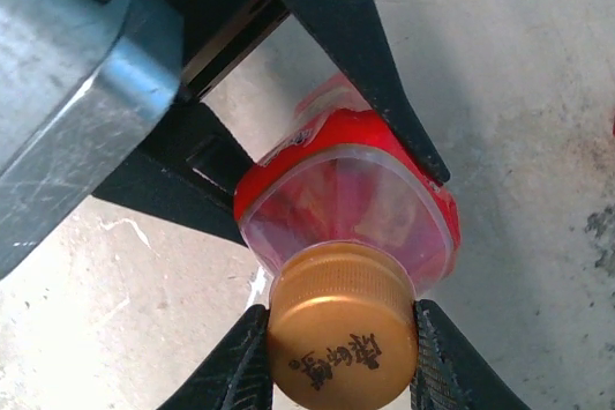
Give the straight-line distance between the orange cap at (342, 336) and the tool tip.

About 0.019 meters.

